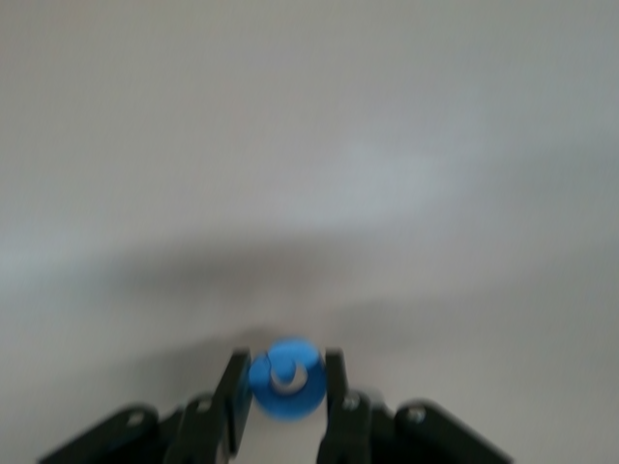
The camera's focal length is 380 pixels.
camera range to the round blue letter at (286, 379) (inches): 5.8
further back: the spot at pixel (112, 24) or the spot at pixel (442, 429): spot at pixel (112, 24)
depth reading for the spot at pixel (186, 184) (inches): 7.9
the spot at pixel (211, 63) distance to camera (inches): 7.8
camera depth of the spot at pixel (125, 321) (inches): 8.0
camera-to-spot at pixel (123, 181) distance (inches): 7.8
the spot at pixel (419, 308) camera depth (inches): 8.0
